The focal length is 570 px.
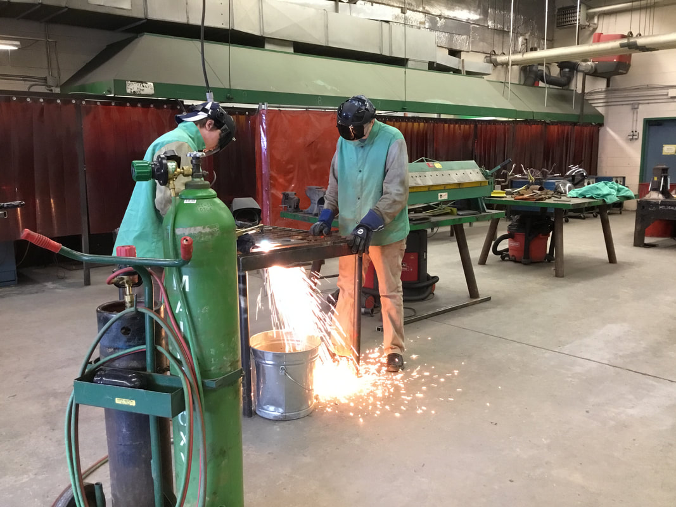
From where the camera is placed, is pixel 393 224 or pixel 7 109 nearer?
pixel 393 224

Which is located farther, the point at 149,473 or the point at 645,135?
the point at 645,135

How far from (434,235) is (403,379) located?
20.0 feet

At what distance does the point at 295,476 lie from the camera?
2.34 metres

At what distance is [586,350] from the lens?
3.82 metres

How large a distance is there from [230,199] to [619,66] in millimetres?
9409

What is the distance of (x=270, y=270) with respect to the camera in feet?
19.2

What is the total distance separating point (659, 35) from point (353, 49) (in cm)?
582

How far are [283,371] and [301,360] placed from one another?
10 centimetres

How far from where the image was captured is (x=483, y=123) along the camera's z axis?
10820 millimetres

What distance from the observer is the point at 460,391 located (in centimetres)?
318

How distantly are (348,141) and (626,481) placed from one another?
7.44ft

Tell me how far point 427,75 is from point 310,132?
3.19 m

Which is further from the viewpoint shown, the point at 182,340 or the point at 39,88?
the point at 39,88

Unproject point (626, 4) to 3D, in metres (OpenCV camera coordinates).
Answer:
(6.16, -5.33, 12.08)

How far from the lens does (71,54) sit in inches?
264

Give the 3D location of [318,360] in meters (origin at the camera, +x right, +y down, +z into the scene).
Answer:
(-0.11, 0.62, 3.25)

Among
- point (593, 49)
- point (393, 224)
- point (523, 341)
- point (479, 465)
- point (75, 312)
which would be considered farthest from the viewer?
point (593, 49)

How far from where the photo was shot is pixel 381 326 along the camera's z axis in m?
4.33

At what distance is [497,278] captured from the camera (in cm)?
599

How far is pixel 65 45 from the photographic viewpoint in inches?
261

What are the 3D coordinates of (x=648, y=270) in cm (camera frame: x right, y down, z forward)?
(348, 19, 634)

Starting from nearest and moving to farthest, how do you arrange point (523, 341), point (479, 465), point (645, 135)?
point (479, 465), point (523, 341), point (645, 135)
